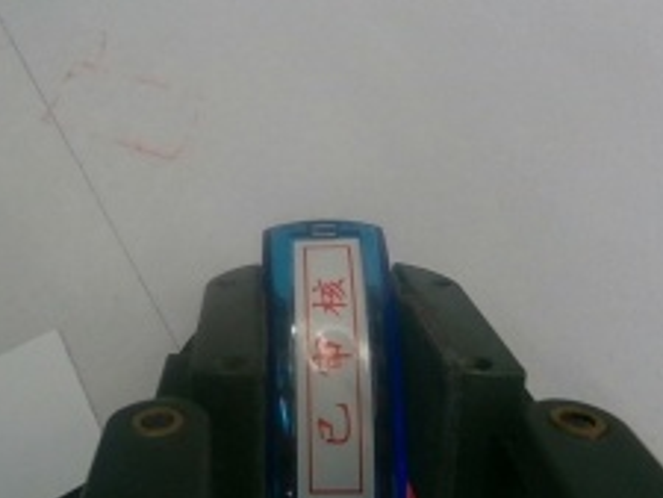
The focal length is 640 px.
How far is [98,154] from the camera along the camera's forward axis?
0.177 metres

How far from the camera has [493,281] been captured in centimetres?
16.9

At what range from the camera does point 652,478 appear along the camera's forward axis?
65 mm

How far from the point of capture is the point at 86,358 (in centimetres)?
15.2

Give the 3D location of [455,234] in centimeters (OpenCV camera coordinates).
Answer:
(3.2, -0.4, 17.4)

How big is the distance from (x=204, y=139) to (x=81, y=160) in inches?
1.39

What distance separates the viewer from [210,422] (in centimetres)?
7.3

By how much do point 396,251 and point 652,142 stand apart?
0.082m

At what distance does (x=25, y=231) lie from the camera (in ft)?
0.541

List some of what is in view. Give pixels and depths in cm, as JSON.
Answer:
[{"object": "blue stamp", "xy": [334, 375], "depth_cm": 8.5}]

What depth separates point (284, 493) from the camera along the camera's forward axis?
82 millimetres

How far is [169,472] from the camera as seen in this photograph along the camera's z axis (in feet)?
0.199

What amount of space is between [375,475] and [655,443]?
100 mm

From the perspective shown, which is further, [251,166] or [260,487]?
[251,166]

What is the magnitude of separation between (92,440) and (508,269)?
4.41 inches

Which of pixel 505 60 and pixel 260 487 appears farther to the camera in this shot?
pixel 505 60

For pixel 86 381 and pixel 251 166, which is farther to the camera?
pixel 251 166

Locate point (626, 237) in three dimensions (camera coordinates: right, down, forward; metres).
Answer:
(0.077, -0.003, 0.178)
